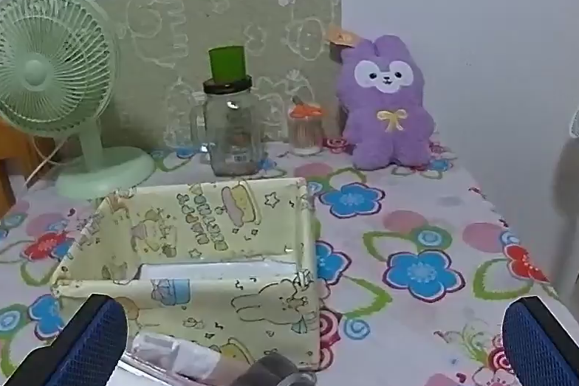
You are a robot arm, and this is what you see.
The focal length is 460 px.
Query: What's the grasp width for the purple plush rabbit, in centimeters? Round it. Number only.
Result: 12
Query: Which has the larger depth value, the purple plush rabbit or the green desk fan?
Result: purple plush rabbit
